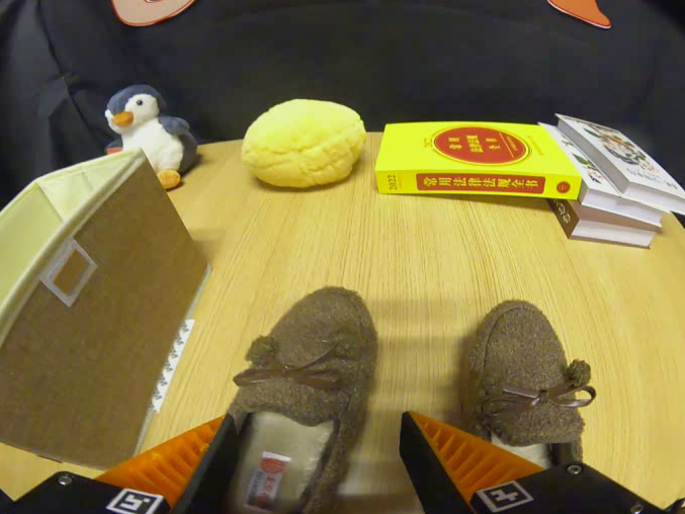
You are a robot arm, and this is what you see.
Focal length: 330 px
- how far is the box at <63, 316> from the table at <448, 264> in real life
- About 0.340 m, straight-line.
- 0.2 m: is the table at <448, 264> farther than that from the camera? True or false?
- true
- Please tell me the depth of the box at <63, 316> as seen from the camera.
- The depth is 0.152 m.
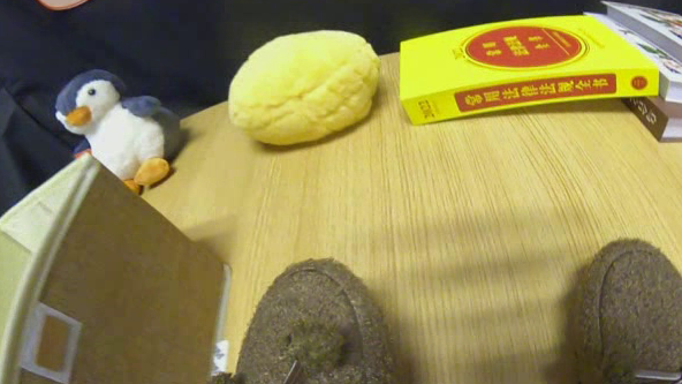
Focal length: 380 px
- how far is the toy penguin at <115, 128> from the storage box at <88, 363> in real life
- About 0.408 m, straight-line.
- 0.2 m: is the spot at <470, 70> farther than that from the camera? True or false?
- true
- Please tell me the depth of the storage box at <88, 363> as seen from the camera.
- The depth is 0.156 m.
